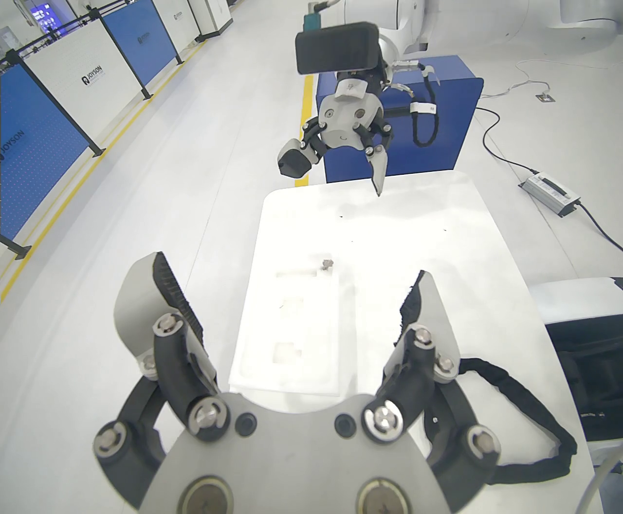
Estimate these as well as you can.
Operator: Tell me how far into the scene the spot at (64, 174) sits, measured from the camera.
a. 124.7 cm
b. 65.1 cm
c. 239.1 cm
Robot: c. 239.1 cm
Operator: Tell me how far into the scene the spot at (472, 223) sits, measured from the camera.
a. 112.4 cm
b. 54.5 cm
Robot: b. 54.5 cm
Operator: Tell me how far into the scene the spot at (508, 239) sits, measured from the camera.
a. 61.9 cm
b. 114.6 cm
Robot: b. 114.6 cm
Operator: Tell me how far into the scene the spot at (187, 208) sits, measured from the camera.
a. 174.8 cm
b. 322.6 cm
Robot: a. 174.8 cm
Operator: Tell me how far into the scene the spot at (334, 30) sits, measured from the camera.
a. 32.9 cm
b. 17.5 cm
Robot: b. 17.5 cm
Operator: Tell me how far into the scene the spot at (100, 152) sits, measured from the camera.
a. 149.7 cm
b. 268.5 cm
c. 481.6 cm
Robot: b. 268.5 cm
